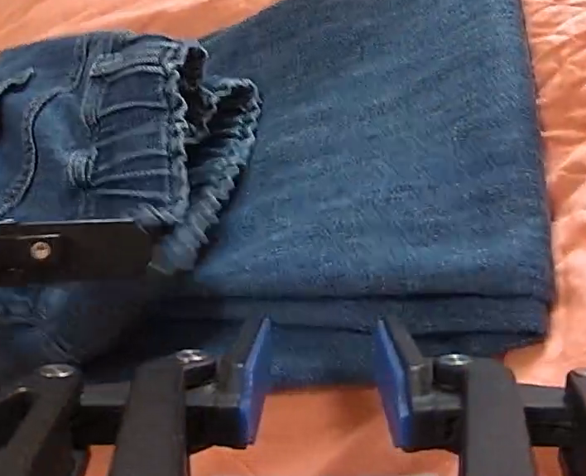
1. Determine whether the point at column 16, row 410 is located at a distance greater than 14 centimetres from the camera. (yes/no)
No.
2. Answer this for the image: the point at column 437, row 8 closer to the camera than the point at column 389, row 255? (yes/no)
No.
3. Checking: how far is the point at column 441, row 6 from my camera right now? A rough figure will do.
28 centimetres.
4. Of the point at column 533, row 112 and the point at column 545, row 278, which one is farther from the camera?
The point at column 533, row 112.
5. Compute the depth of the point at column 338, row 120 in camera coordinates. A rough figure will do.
28 centimetres.
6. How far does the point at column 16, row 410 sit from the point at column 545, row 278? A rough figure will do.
15 centimetres.
